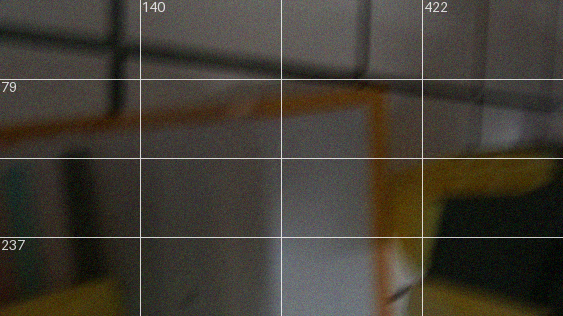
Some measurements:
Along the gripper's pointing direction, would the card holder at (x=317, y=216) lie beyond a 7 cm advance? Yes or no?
no
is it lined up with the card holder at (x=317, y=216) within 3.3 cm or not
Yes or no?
yes
